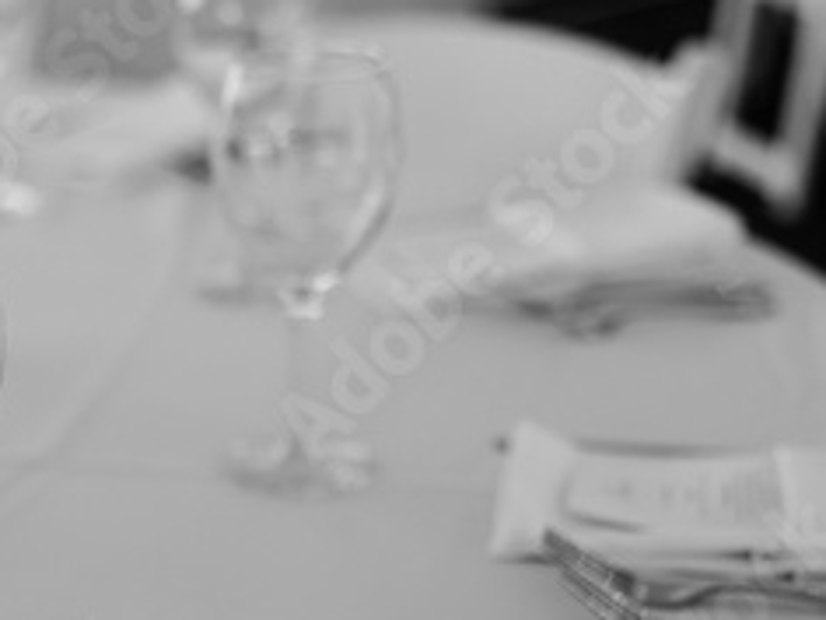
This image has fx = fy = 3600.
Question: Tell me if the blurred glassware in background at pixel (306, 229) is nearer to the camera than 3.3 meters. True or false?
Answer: true

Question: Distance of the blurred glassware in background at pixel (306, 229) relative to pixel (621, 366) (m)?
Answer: 0.23

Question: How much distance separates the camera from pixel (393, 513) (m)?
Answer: 1.39

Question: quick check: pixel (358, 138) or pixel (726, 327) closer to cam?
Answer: pixel (358, 138)

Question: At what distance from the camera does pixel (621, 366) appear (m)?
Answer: 1.59

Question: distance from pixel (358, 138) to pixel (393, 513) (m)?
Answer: 0.15

